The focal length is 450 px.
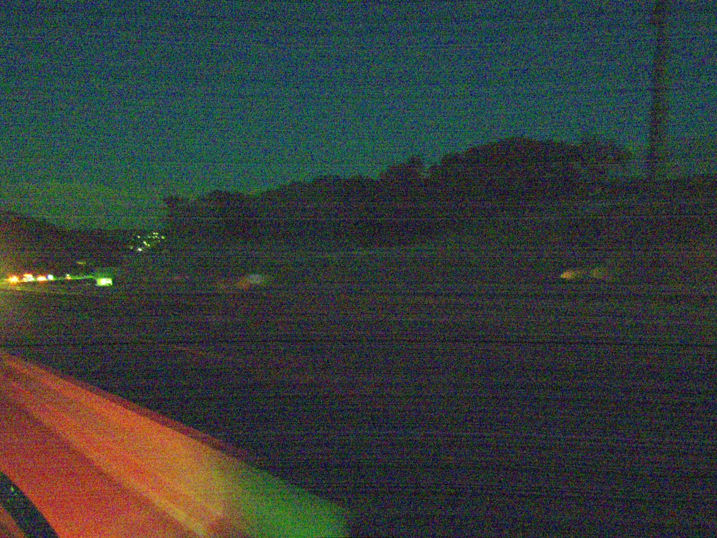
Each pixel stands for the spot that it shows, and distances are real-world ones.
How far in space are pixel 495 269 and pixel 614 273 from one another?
19.2m

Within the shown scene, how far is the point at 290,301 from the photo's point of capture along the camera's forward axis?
13895mm

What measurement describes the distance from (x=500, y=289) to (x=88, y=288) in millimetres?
55122

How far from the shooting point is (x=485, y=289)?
68.7m

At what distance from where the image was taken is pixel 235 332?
38.9ft

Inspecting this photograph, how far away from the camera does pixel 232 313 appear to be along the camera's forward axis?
55.4 feet

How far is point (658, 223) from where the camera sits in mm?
66223

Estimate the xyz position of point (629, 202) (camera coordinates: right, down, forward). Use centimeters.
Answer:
(4528, -1081, 7423)

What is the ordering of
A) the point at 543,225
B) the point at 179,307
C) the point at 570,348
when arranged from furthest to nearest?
the point at 543,225, the point at 179,307, the point at 570,348

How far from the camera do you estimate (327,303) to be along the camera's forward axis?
11.9 m

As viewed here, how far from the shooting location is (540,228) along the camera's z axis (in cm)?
7936

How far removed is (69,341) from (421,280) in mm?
70262

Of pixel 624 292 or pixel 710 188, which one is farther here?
pixel 710 188

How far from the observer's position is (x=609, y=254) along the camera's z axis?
65.6m

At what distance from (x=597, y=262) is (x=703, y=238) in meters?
13.0

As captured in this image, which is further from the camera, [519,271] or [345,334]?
[519,271]

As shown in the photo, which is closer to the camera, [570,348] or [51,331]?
[570,348]

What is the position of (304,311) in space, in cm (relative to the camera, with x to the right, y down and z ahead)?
(-150, 115, 1247)

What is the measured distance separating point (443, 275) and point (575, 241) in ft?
70.9

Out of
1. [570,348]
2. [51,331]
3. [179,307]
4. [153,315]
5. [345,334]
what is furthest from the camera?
[179,307]

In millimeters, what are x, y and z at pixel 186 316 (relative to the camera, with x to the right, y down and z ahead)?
(-6394, 1716, 16696)

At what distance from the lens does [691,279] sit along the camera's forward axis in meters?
53.0

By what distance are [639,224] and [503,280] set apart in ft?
73.3
